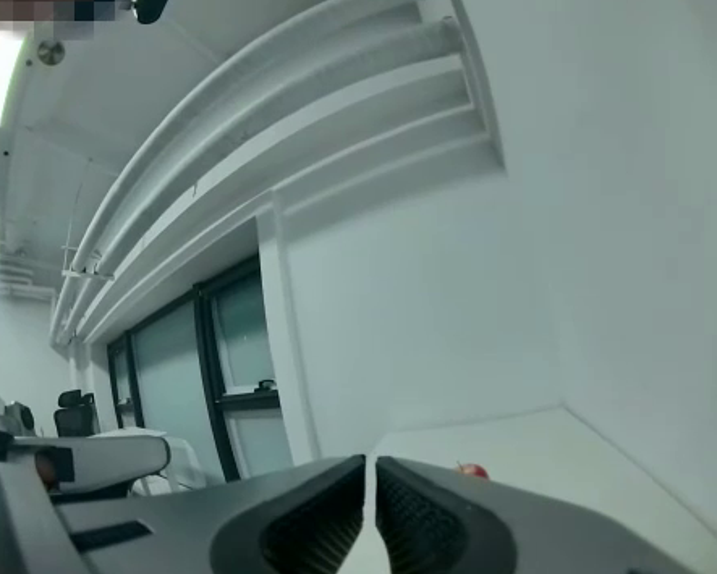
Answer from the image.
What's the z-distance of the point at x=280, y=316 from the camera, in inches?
Close to 38.8 in.
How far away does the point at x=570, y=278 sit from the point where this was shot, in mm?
488 mm, roughly.
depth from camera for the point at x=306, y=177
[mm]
1120 mm or so.
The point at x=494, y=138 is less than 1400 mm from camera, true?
Yes
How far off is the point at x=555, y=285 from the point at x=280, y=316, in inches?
Straight line: 38.4 in.
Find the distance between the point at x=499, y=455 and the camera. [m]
Somewhere near 0.423 m.
